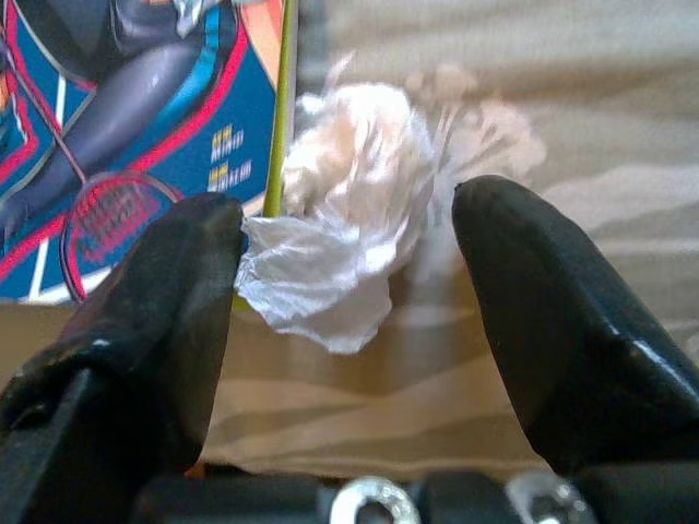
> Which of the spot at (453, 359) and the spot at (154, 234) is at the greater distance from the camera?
The spot at (453, 359)
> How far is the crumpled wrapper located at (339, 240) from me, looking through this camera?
8.9 cm
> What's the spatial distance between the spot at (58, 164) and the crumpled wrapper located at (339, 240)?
9.6 cm
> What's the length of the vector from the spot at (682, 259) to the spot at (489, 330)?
4.8 cm
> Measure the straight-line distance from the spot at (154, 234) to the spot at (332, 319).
3.9 cm
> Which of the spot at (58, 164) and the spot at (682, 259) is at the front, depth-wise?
The spot at (682, 259)
